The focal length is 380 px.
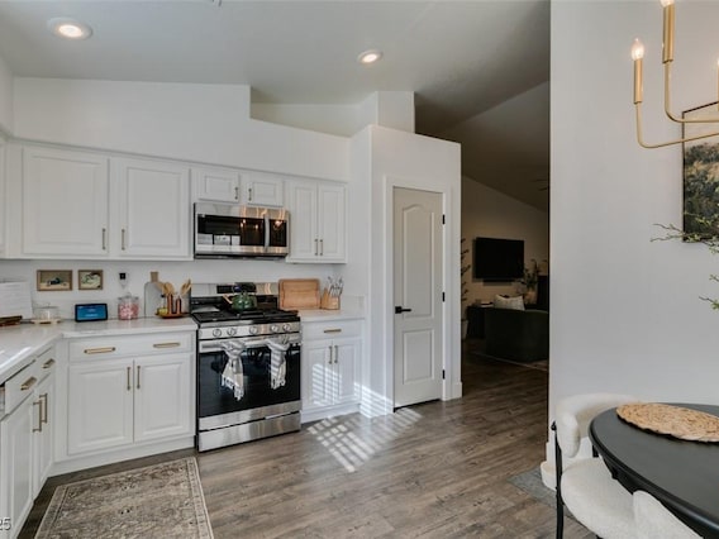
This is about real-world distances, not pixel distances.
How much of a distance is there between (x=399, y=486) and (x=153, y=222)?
2.65 metres

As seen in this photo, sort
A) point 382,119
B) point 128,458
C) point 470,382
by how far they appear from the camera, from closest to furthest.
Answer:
point 128,458 < point 382,119 < point 470,382

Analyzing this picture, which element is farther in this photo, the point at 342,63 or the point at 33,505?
the point at 342,63

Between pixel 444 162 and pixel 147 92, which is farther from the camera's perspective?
pixel 444 162

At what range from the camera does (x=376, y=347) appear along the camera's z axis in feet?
11.7

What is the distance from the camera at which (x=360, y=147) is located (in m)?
3.69

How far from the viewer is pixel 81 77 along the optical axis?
2684 mm

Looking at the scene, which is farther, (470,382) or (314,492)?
(470,382)

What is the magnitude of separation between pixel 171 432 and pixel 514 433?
2.70 metres

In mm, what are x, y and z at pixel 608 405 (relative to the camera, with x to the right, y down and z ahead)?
(1159, 636, 1827)

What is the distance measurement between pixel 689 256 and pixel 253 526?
264 cm

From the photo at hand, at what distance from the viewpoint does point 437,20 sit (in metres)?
2.76

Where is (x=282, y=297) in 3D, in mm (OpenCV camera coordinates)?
(-783, 290, 3838)

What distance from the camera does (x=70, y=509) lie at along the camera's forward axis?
2.06 meters

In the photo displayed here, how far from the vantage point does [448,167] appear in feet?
13.1

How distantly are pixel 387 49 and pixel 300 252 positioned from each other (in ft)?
6.16

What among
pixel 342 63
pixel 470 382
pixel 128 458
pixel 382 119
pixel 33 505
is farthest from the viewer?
pixel 470 382

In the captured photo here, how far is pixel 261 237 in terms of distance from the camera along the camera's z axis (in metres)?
3.41

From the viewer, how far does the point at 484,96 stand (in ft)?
14.3

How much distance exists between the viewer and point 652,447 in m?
1.29

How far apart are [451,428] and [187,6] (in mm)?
3569

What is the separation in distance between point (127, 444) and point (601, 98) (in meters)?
3.81

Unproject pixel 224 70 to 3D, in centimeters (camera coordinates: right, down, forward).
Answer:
(-107, -158, 296)
